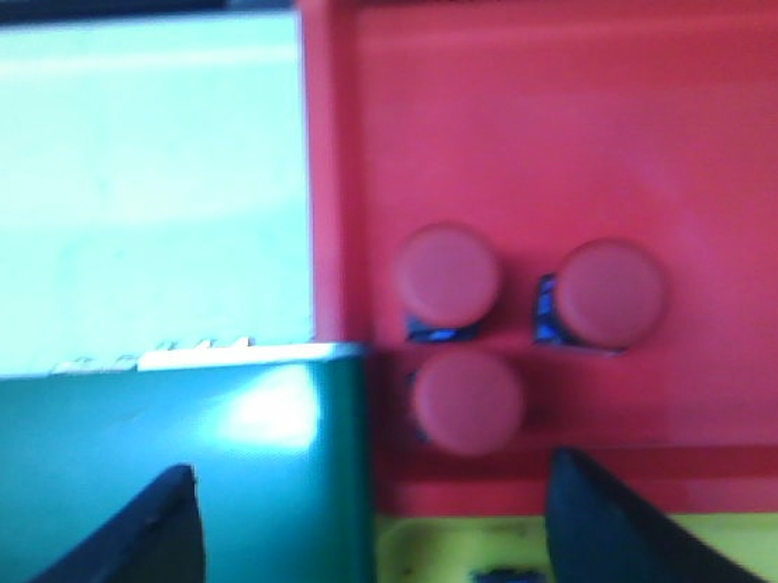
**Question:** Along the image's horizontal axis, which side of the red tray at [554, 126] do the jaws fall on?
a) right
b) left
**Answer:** b

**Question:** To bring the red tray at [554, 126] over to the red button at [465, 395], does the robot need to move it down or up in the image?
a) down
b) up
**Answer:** a

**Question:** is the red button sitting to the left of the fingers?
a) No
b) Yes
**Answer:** a

